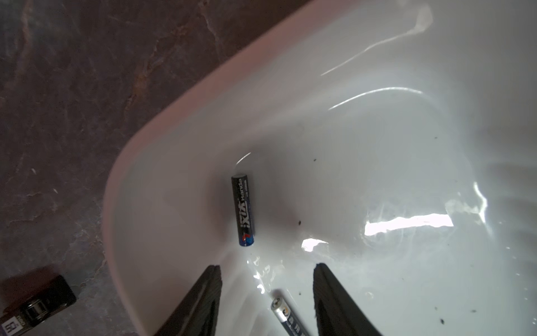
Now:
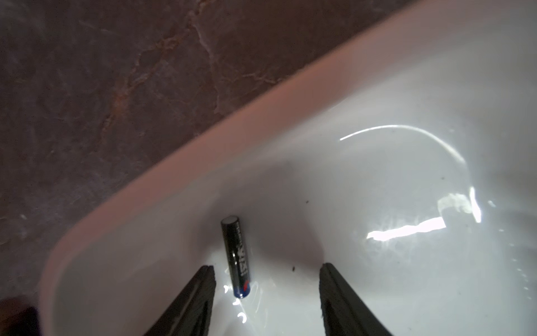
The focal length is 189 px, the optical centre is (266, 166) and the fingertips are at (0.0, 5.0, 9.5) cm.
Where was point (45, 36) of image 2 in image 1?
[79, 30]
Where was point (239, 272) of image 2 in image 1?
[240, 224]
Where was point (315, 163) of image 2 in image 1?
[323, 123]
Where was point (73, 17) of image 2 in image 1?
[103, 12]
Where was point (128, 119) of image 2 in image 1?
[147, 97]
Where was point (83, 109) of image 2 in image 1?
[109, 91]
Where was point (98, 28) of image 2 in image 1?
[123, 21]
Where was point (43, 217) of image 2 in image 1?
[72, 190]
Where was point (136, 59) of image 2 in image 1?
[154, 45]
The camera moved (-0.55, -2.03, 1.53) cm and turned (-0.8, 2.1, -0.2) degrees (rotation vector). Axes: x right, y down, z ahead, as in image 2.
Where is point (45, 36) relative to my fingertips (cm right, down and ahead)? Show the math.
Same point in image 1: (79, 30)
Lens distortion: small
Corrected for the turn = (79, 30) rotated by (0.8, -2.1, 0.2) degrees = (63, 20)
Shift in x = 63 - 45 = 18 px
Pixels from centre = 63 - 266 = -203 px
Depth = (focal length · move right - pixels from centre · move ahead) / shift = (189 · (-0.55) - (-203) · 1.53) / 18 = (-103.95 - (-310.59)) / 18 = 206.64 / 18 = 11.5 cm
Right of the camera ≈ -13.5 cm
Down from the camera ≈ -7.5 cm
From the fingertips = (right, down, depth) - fingertips = (-13.5, -7.5, 11.5) - (0.0, 5.0, 9.5) = (-13.5, -12.5, 2.0) cm
Is that point where the fingertips would close? no
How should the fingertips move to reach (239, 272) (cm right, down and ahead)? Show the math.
Same point in image 1: (240, 224)
Lens distortion: small
Corrected for the turn = (240, 224) rotated by (0.8, -2.1, 0.2) degrees = (233, 221)
Shift in y = 221 - 272 = -51 px
Pixels from centre = 221 - 166 = 55 px
Depth = (focal length · move down - pixels from centre · move ahead) / shift = (189 · (-2.03) - 55 · 1.53) / (-51) = (-383.67 - 84.15) / (-51) = -467.82 / (-51) = 9.2 cm
Right of the camera ≈ -1.3 cm
Down from the camera ≈ 4.8 cm
From the fingertips = (right, down, depth) - fingertips = (-1.3, 4.8, 9.2) - (0.0, 5.0, 9.5) = (-1.3, -0.2, -0.3) cm
Is that point where the fingertips would close? yes
